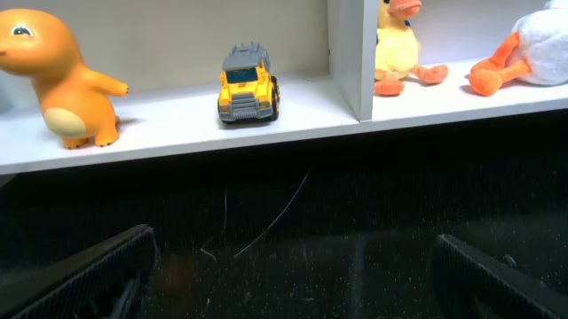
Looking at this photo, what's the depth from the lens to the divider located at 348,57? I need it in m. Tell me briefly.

The depth of the divider located at 348,57 is 0.313 m.

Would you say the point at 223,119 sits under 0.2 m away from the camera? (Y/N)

N

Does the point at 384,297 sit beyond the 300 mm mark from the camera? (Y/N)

N

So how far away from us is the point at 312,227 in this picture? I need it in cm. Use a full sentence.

Looking through the camera, the point at 312,227 is about 30.7 cm away.

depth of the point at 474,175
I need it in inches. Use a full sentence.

In camera coordinates, the point at 474,175 has a depth of 13.4 in.

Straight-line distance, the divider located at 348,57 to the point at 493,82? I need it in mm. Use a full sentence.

The distance from the divider located at 348,57 to the point at 493,82 is 151 mm.

